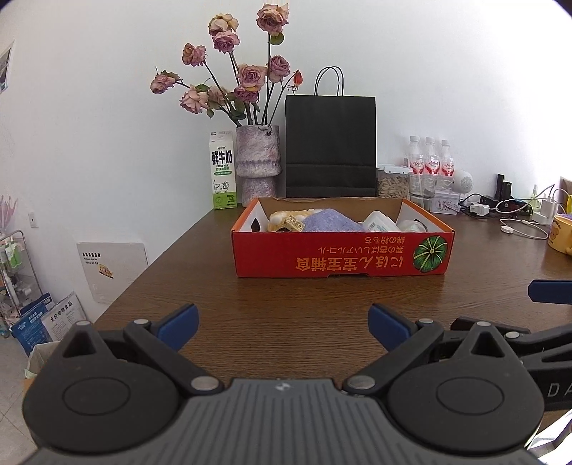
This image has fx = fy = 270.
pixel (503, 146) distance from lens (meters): 0.725
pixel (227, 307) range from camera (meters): 0.319
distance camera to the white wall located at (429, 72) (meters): 0.673
